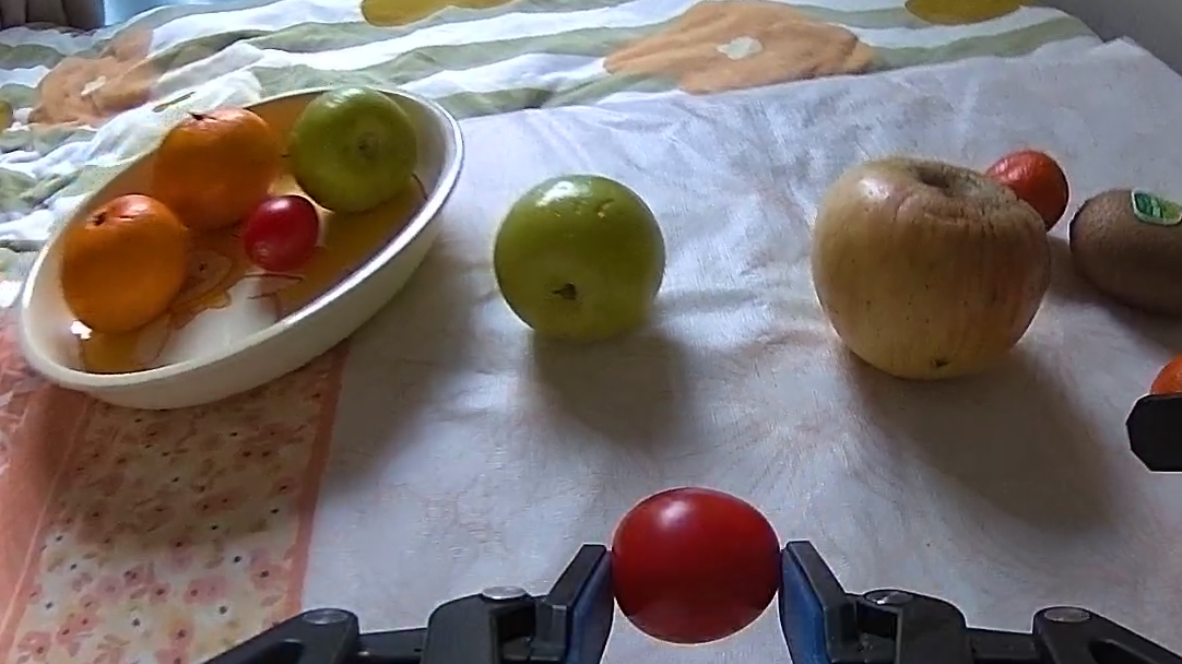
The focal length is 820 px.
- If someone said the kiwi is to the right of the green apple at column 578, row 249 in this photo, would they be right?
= yes
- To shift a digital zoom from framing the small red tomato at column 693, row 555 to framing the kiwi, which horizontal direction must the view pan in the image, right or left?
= right
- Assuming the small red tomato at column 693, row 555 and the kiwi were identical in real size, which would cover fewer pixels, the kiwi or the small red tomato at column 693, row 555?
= the kiwi
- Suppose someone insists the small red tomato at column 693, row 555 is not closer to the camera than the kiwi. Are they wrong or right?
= wrong
